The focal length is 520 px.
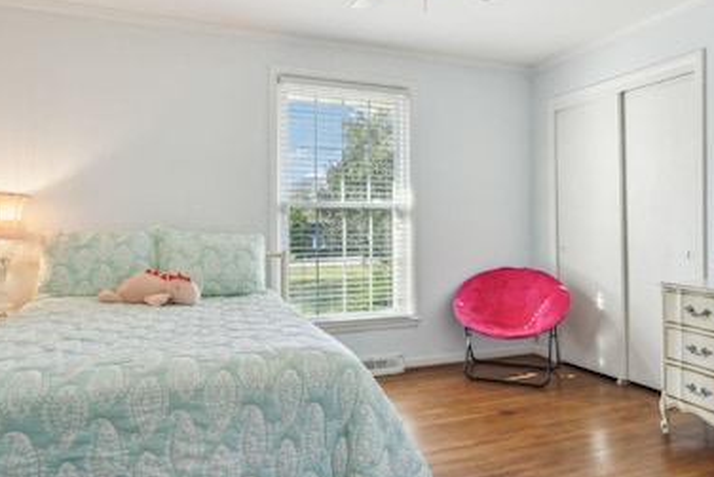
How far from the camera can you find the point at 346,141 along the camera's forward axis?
396 centimetres

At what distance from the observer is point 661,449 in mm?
2556

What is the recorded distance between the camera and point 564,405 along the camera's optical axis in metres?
3.22

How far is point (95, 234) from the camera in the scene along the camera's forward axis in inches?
122

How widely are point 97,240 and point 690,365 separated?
10.9 ft

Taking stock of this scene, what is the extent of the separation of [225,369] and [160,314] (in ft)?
3.28

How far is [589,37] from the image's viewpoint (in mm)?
3739

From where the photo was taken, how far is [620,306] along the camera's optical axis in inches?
146

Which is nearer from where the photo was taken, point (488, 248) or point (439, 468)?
point (439, 468)

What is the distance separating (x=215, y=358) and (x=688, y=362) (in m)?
2.44

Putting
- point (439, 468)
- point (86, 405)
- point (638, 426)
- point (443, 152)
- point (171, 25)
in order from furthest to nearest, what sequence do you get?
point (443, 152) > point (171, 25) > point (638, 426) > point (439, 468) > point (86, 405)

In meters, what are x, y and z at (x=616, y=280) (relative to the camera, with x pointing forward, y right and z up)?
(3.74, 1.91, -0.30)

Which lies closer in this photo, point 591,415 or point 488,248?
point 591,415

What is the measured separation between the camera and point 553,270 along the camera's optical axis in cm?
427

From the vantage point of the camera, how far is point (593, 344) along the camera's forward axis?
391 cm

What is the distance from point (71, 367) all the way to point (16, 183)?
7.61 feet

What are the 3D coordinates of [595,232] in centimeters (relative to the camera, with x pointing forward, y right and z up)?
(390, 183, 5)

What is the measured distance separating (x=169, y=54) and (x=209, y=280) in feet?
5.30

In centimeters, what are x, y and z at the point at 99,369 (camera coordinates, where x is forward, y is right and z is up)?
(143, -70, -35)

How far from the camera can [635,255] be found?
3.62 meters

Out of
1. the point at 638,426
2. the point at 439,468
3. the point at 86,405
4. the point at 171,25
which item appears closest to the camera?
the point at 86,405

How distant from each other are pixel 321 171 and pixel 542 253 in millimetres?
2027
